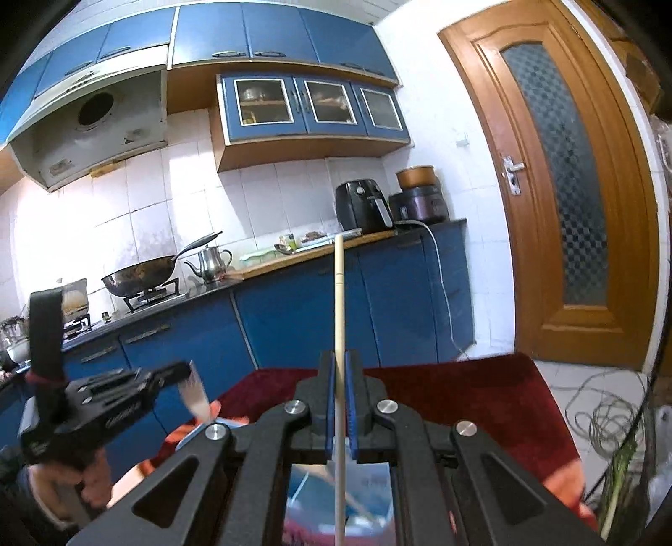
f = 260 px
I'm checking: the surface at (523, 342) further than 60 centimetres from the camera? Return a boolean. true
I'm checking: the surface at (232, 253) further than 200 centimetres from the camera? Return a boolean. false
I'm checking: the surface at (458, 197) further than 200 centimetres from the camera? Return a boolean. false
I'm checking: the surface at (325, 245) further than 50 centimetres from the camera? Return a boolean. true
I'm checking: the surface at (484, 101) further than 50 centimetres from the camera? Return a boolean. true
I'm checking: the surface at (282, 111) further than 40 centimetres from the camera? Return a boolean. true
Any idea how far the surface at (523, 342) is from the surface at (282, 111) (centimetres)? around 165 centimetres
